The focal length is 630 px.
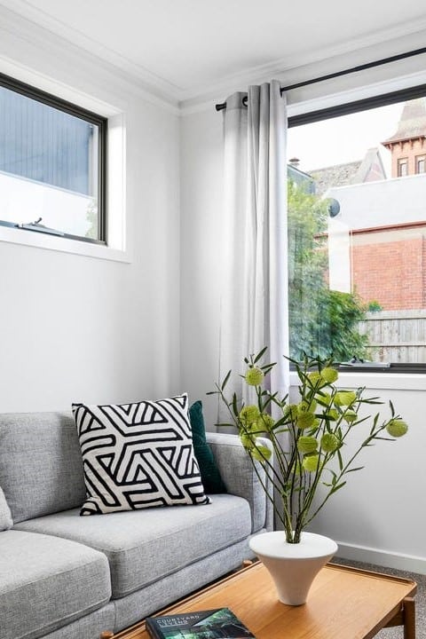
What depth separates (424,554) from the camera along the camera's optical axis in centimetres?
304

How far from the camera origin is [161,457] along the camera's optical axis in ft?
8.53

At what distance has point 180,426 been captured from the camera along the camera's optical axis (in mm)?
2762

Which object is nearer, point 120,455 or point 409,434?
point 120,455

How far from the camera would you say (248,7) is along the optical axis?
9.58 ft

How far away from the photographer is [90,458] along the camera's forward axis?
255 centimetres

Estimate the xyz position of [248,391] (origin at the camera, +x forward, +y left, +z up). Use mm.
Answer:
(3387, -187, -386)

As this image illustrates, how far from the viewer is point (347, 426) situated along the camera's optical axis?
323 centimetres

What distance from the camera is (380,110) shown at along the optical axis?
3.40 m

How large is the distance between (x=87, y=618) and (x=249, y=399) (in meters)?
1.62

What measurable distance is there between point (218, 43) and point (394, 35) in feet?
2.87

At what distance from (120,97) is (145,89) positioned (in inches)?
8.6

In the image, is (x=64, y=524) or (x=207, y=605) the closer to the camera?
(x=207, y=605)

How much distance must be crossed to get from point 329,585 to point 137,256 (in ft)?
7.21

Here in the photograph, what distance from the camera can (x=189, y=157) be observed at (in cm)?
390

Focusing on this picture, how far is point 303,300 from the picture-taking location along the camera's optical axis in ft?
11.7

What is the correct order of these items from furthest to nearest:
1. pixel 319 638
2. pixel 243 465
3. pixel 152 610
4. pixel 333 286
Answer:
pixel 333 286 > pixel 243 465 > pixel 152 610 > pixel 319 638

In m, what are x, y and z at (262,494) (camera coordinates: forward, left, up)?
(2.82, -0.22, -0.78)

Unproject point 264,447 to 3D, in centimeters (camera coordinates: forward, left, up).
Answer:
(181, -15, -37)

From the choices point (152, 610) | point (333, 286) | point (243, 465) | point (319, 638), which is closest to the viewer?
point (319, 638)

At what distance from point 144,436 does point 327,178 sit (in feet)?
6.04

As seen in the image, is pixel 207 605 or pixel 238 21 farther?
pixel 238 21

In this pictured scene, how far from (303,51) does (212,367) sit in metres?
1.81
